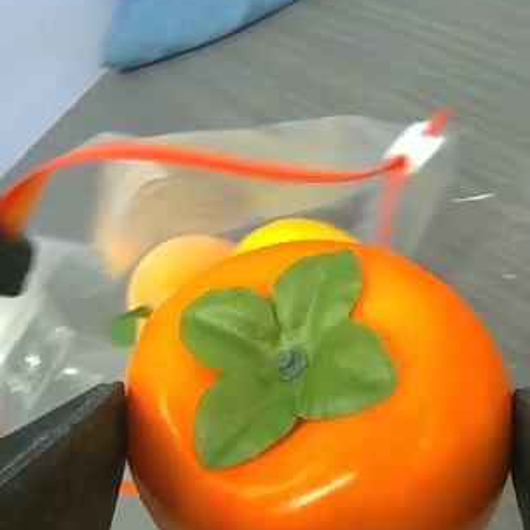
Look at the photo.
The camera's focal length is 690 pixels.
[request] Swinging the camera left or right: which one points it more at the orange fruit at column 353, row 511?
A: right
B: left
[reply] A: right
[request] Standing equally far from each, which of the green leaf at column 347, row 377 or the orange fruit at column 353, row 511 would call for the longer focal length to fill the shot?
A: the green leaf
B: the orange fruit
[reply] A: the green leaf
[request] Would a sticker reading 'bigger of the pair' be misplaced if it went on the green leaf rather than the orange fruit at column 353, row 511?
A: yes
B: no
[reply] A: yes
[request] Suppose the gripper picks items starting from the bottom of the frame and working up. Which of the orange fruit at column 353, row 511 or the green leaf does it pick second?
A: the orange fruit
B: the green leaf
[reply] B: the green leaf
